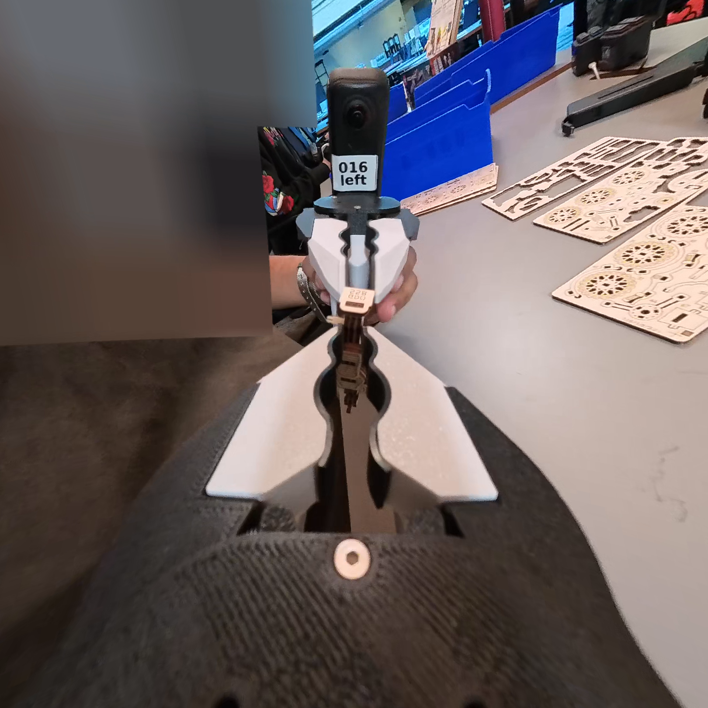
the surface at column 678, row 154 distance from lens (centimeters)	29.9
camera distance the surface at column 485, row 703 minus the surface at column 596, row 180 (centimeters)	-30.0
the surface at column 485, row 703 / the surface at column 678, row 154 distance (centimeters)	47.3
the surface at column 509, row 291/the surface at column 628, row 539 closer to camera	surface at column 628, row 539
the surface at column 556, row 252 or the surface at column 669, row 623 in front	surface at column 669, row 623
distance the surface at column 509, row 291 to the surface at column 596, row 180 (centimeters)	19.7
